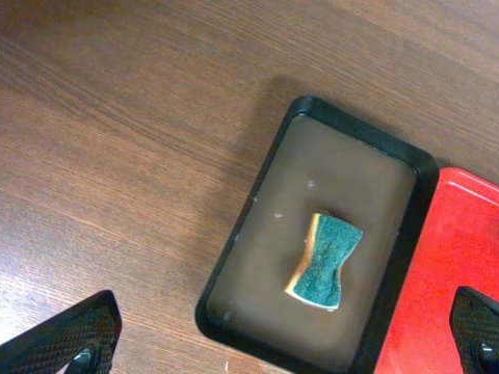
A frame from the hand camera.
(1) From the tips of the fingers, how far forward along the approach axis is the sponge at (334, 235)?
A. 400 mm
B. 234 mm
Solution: B. 234 mm
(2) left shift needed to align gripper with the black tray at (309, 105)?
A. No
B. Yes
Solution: A. No
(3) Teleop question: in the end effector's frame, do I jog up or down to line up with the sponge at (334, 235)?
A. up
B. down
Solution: B. down
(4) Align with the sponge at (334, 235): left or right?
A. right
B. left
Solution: A. right
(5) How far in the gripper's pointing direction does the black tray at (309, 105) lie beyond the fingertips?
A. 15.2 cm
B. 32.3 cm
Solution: B. 32.3 cm
